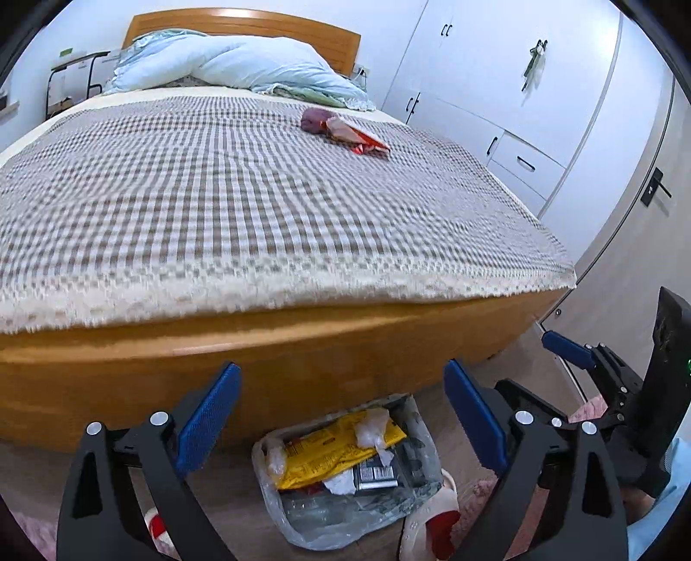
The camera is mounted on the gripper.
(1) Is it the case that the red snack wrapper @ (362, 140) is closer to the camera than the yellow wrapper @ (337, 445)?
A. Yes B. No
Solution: B
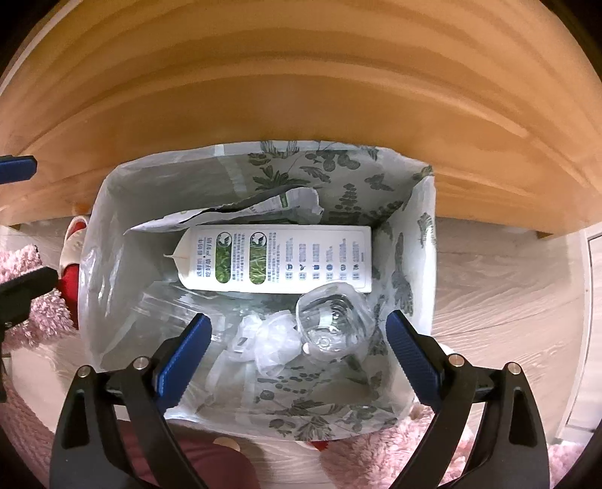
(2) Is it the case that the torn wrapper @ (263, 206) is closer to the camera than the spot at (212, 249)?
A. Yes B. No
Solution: A
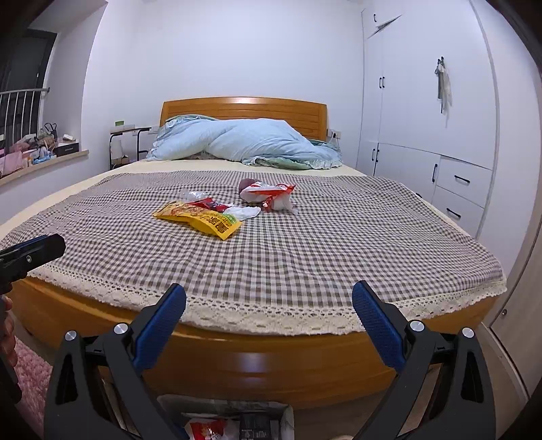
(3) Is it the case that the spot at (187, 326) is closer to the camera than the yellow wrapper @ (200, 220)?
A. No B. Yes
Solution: B
